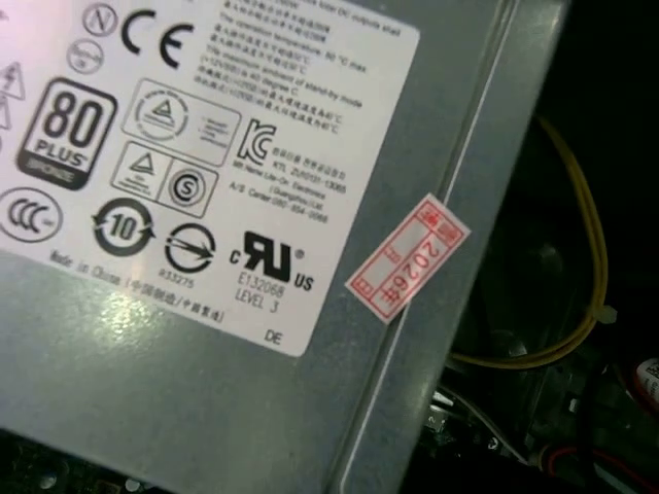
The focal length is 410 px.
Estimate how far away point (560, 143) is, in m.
0.114
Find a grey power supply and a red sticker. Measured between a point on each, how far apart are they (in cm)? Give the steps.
Grey power supply: at (207, 391), depth ≈ 4.7 cm
Red sticker: at (407, 258), depth ≈ 4.9 cm
Gap across the image ≈ 2.8 cm
Depth gap = 4.9 − 4.7 = 0.2 cm
Distance = √(gap across the image² + depth gap²) = √(2.8² + 0.2²) = 2.8 cm
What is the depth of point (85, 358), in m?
0.047
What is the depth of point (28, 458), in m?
0.181
